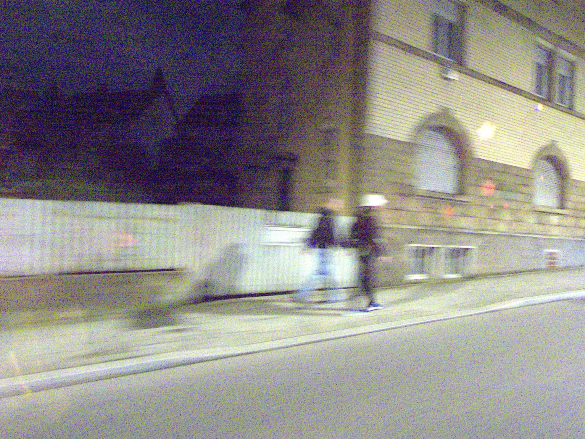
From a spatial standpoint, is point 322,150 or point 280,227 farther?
point 322,150

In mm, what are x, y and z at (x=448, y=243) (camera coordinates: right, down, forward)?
(3729, 545, 8764)

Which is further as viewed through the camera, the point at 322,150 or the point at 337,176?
the point at 322,150

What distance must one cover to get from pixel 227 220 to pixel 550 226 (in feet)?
32.5

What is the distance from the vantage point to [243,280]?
649 centimetres

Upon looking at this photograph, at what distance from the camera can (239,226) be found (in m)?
6.48

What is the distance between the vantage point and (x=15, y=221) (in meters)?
5.41

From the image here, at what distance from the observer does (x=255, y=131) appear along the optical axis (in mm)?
13473

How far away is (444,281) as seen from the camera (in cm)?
792

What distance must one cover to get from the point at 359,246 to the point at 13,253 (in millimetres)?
4650

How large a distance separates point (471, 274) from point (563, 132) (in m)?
5.87

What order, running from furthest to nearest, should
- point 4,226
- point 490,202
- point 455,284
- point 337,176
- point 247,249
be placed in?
point 490,202 → point 337,176 → point 455,284 → point 247,249 → point 4,226

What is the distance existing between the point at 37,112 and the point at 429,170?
112ft

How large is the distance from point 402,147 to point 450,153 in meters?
1.88

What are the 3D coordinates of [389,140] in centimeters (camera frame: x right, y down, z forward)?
(207, -161, 787)

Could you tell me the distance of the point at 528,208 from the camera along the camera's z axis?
1037cm

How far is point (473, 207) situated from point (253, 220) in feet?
19.4

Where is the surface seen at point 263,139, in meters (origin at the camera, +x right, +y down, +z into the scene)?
(-0.97, -2.60, 12.70)

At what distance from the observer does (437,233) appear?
8569 millimetres

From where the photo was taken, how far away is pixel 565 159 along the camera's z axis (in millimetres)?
11282

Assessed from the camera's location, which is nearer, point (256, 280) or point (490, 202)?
point (256, 280)

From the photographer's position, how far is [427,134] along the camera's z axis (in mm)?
8772

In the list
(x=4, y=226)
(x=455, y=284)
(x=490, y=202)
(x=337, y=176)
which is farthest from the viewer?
(x=490, y=202)
